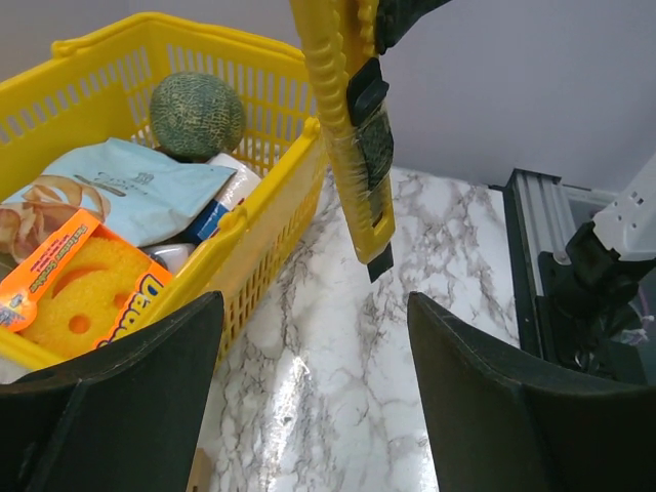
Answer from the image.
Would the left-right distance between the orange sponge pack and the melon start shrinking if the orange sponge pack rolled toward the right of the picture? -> yes
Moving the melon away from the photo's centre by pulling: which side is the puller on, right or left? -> left
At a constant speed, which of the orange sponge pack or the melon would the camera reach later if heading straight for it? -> the melon
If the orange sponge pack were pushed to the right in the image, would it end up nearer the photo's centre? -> yes
